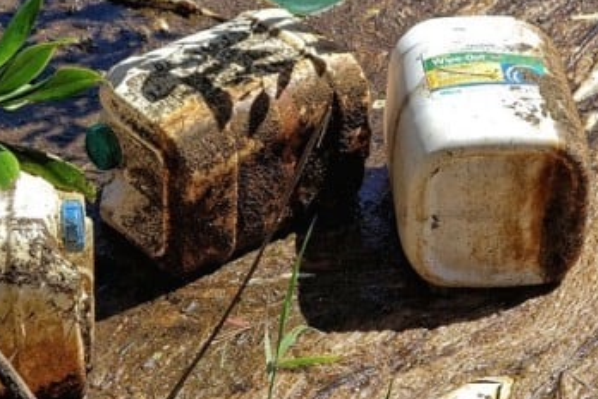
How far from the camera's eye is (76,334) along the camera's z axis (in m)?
3.52

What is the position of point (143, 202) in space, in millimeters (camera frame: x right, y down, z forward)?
(-415, 7, 3967)

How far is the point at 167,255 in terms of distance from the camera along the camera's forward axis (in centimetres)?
402

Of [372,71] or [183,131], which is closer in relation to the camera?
[183,131]

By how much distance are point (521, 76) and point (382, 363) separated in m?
0.85

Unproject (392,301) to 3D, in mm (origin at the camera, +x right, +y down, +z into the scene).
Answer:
(258, 282, 4079)

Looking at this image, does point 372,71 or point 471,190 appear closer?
point 471,190

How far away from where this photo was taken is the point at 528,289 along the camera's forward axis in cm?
410

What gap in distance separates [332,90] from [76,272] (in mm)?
996

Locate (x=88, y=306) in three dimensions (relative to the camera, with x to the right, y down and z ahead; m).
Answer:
(-0.50, 0.26, 3.57)

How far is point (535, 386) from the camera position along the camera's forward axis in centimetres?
379

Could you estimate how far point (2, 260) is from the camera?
339 centimetres

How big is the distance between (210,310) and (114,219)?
36 centimetres

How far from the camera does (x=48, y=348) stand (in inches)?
138

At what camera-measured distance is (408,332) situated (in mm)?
3972

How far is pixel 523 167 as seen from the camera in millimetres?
3813

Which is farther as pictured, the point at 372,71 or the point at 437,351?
the point at 372,71

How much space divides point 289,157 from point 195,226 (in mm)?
322

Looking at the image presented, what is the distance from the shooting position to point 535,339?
395 centimetres

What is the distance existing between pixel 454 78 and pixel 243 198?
66 centimetres

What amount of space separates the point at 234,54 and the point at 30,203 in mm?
818
